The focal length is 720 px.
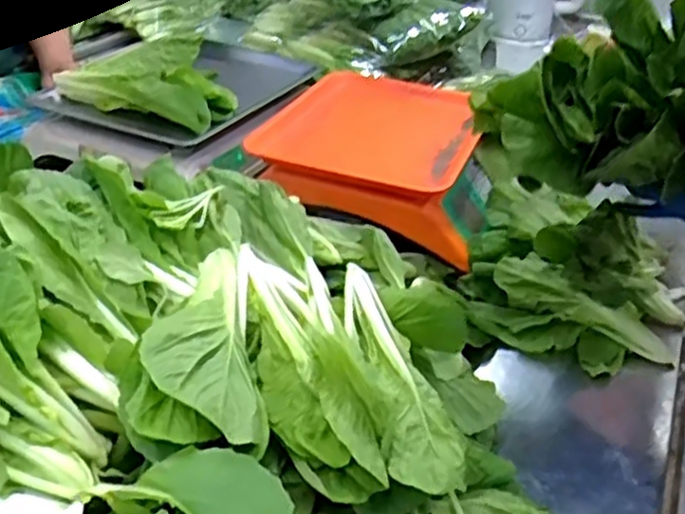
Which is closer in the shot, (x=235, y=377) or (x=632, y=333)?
(x=235, y=377)

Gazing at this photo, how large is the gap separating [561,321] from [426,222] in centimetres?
17.2

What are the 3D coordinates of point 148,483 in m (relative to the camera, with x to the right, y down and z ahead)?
(-0.098, 0.114, 0.364)

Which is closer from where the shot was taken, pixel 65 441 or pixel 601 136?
pixel 65 441

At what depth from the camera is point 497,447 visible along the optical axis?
1.930ft

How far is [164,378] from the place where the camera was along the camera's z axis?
1.300ft

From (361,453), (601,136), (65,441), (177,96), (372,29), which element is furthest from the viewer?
(372,29)

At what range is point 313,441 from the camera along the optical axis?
1.512ft

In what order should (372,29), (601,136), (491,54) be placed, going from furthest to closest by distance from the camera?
1. (491,54)
2. (372,29)
3. (601,136)

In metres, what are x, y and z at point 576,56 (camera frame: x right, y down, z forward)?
(0.182, -0.156, 0.563)

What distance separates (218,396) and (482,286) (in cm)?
41.2

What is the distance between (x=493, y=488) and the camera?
534 mm

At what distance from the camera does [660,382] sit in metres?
0.661

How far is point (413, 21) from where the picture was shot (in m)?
1.077

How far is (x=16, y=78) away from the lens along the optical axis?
44.79 inches

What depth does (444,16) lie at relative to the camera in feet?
3.558

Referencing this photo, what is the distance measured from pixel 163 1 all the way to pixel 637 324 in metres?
1.070

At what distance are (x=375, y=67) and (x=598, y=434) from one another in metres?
0.636

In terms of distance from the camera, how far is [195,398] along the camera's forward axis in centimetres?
39.7

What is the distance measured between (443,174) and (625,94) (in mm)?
247

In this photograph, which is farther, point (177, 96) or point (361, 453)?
point (177, 96)

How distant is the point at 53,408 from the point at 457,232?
480 mm

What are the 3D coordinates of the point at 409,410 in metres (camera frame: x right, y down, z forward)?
(0.046, 0.105, 0.497)
